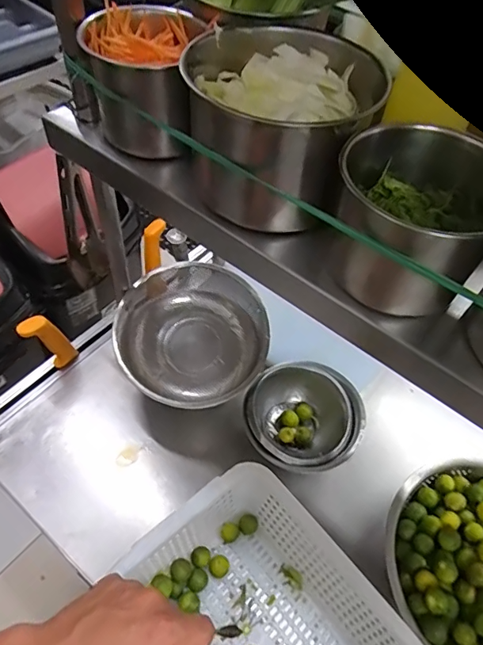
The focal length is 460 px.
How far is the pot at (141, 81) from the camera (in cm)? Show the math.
Edges: (141, 4), (141, 158)
Physical span ~ 14.3 cm
Span in the image = 158 - 4 = 154 px
Distance = focal length * physical span / span in the image = 460 * 14.3 / 154 = 42.7 cm
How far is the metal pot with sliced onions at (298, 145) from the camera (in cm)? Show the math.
Edges: (183, 80), (392, 81)
Physical span ~ 18.0 cm
Span in the image = sqrt((392 - 183)**2 + (81 - 80)**2) = 209 px
Distance = focal length * physical span / span in the image = 460 * 18.0 / 209 = 39.6 cm
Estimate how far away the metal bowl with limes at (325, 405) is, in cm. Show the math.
Edges: (243, 417), (365, 417)
Physical span ~ 18.1 cm
Span in the image = 365 - 243 = 122 px
Distance = focal length * physical span / span in the image = 460 * 18.1 / 122 = 68.2 cm
